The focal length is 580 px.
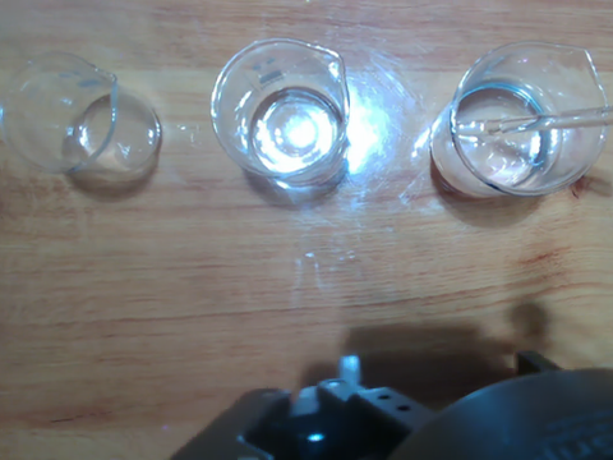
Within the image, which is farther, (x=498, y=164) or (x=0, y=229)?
(x=0, y=229)

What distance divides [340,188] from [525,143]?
0.138m

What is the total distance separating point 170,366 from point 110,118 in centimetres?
19.2

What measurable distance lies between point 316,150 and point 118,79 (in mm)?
157

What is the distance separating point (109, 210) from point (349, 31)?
0.737 feet

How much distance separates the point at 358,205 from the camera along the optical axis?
16.99 inches

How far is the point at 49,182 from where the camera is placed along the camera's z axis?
45.0cm

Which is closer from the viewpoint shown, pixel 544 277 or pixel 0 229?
pixel 544 277

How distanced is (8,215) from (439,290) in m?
0.331

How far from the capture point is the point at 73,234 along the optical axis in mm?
449

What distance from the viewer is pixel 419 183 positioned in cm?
42.7

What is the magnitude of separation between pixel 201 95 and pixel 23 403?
271mm

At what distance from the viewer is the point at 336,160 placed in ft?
1.416

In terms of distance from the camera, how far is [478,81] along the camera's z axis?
37.9 cm

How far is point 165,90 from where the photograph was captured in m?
0.441

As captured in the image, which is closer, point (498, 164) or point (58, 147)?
point (498, 164)

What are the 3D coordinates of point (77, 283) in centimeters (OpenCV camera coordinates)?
(-17.4, 4.0, 45.0)

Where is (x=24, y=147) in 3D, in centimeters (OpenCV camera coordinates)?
(-18.9, -5.5, 40.2)

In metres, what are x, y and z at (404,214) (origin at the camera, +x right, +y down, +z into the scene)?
(0.073, -0.012, 0.429)

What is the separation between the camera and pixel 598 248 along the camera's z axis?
0.418m

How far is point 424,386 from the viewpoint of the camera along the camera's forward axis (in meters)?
0.431
